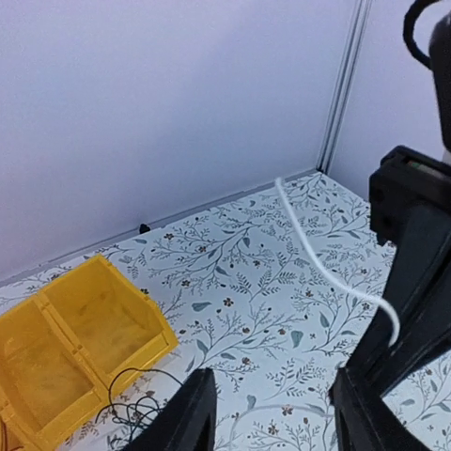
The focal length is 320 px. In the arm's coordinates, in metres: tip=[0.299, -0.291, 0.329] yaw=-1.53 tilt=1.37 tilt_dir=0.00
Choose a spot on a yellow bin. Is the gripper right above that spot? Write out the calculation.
Yellow bin: at (50, 357)
Where the gripper would land: below the image
Gap right in the image ≈ -0.268 m
Gap up in the image ≈ 0.121 m
Image right, in the arm's axes = (cos(yaw), sin(yaw)) = (cos(-1.53), sin(-1.53)) = (0.041, -0.999)
Image up, in the arm's axes = (-sin(yaw), cos(yaw)) = (0.999, 0.041)
Move = gap right × image right + gap up × image up = -0.268 × (0.041, -0.999) + 0.121 × (0.999, 0.041) = (0.110, 0.273) m
Goal = tip + move = (0.299, -0.291) + (0.110, 0.273) = (0.409, -0.018) m
Length of the move = √(0.110² + 0.273²) = 0.294 m
Lined up (within 0.02 m)? 0.294 ≥ 0.02, so no
